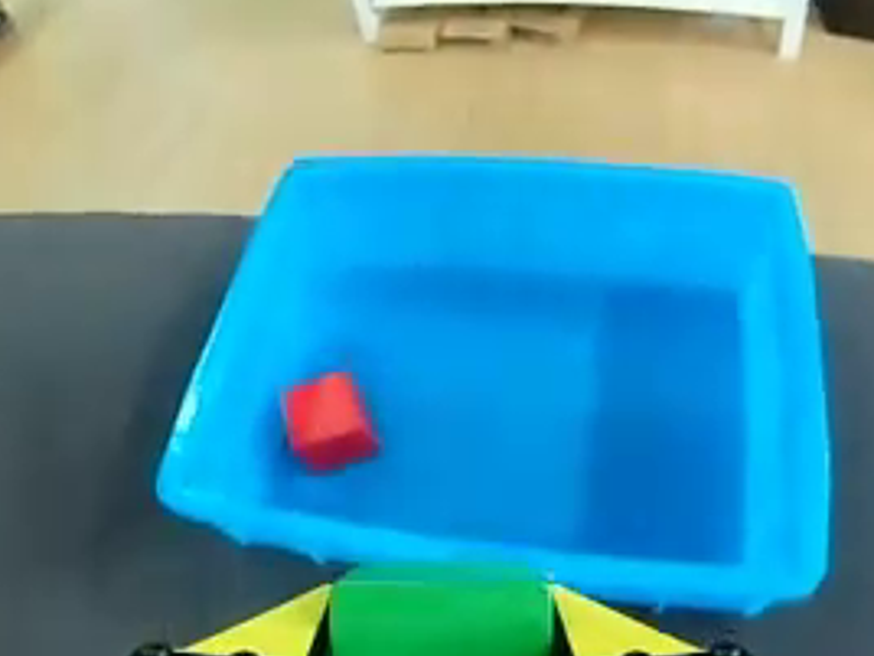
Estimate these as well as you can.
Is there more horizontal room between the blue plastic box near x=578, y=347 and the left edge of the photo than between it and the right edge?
yes
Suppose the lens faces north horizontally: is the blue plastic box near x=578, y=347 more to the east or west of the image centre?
east
